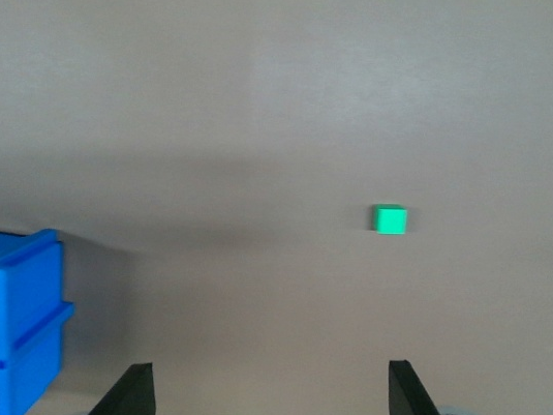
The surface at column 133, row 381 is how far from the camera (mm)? 135 millimeters
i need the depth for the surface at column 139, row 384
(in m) 0.136 meters
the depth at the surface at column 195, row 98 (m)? 0.551 meters
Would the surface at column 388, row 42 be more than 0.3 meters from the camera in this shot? yes
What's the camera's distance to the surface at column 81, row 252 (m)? 0.614 meters
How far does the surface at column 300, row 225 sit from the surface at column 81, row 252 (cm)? 33.3 centimeters
